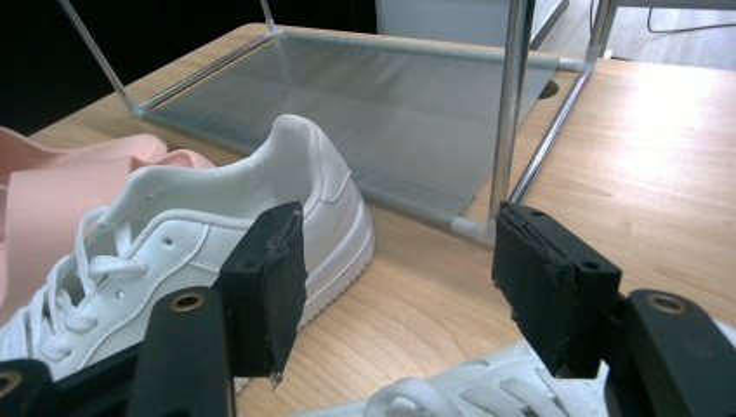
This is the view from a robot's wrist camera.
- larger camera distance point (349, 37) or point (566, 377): Point (349, 37)
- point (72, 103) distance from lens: 104.6 centimetres
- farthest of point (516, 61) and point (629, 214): Point (629, 214)
